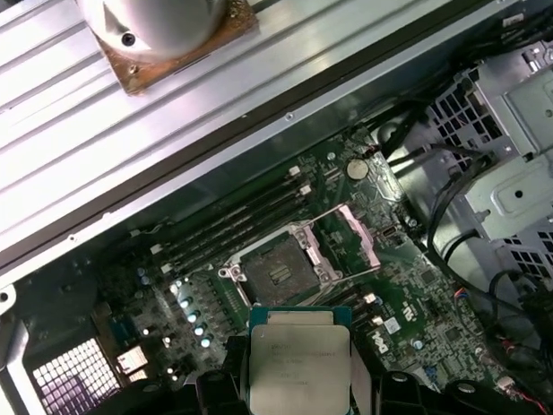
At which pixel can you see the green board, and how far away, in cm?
(424,289), 33.6 cm

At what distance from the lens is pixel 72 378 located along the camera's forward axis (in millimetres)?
256

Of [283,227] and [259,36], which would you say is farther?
[259,36]

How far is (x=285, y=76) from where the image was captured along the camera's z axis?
375 mm

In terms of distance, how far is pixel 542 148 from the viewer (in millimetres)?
262

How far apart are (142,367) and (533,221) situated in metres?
0.337

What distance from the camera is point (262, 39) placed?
0.378m

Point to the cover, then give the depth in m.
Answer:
[363, 238], 0.320 m

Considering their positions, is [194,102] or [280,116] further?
[194,102]

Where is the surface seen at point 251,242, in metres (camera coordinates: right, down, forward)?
(-0.024, 0.033, 0.341)

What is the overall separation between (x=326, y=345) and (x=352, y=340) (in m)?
0.011

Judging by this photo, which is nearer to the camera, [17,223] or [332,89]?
[332,89]

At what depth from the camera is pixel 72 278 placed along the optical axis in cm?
26.9

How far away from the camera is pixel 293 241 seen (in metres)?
0.337

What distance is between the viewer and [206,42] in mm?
367

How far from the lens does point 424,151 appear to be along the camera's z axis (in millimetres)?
358

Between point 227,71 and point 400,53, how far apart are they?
22.4 centimetres

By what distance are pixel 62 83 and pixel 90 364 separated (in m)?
0.288

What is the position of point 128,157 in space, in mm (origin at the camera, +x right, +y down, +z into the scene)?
(-155, -53, 372)
